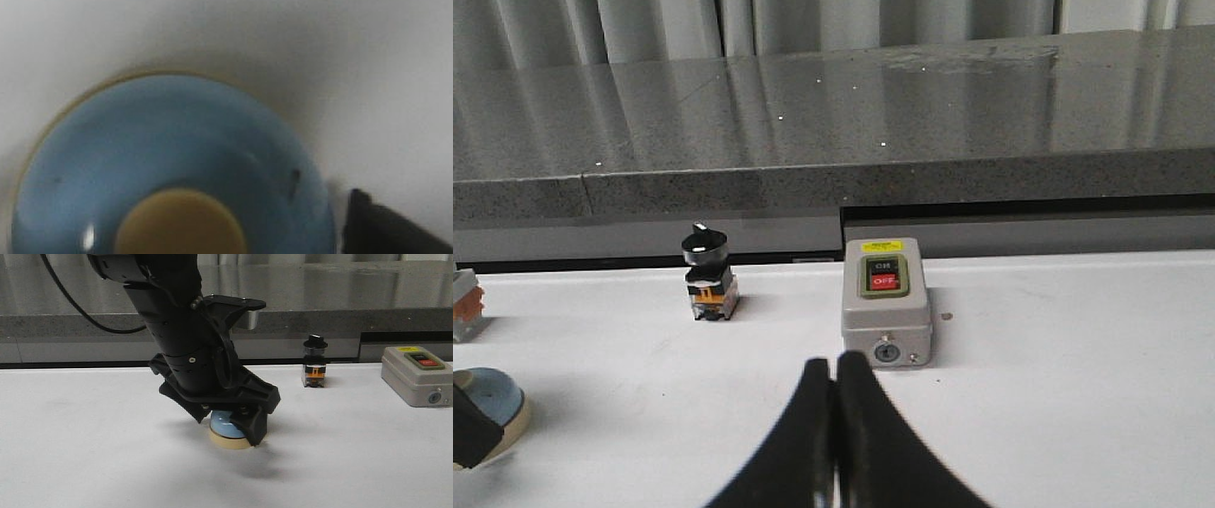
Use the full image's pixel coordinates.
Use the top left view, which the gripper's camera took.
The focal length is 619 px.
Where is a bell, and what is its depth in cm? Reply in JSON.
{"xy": [172, 237], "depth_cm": 9.3}
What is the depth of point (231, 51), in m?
0.14
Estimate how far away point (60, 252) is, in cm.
10.0
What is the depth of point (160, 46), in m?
0.14
